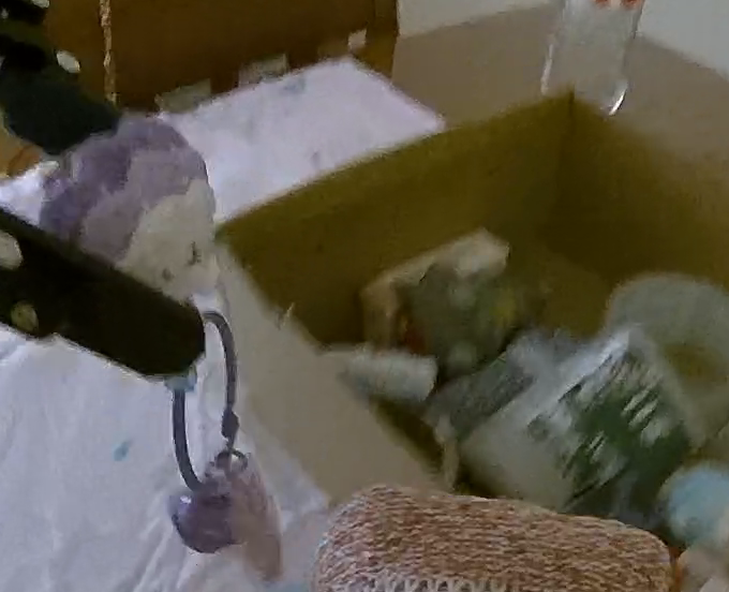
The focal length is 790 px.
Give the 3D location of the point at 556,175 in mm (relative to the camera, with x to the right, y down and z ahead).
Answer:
(107, -70, 442)

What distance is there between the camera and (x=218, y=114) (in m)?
0.609

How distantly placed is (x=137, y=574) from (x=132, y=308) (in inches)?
9.15

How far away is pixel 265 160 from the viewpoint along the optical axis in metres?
0.549

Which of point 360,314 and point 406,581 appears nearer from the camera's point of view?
point 406,581

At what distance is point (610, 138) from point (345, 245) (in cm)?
14.9

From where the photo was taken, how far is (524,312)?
37.5 centimetres

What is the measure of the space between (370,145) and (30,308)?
454 millimetres

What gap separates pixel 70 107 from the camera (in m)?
0.169

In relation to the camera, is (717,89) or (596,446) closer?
(596,446)

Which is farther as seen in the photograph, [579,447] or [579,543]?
[579,447]

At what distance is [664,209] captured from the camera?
38.7cm

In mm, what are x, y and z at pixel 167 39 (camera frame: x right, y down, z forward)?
(-181, -236, 686)

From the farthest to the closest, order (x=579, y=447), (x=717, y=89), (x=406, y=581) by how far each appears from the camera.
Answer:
(x=717, y=89)
(x=579, y=447)
(x=406, y=581)

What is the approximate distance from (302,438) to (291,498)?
0.113ft

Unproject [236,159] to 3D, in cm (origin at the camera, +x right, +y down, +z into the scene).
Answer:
(-9.1, -9.7, 55.4)

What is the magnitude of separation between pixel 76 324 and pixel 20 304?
0.44 inches

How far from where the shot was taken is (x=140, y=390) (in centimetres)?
39.9

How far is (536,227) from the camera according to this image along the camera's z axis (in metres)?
0.461

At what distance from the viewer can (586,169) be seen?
16.61 inches

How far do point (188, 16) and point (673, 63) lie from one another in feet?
1.460

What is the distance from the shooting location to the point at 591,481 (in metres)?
0.287

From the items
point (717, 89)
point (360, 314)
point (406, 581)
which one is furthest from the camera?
point (717, 89)
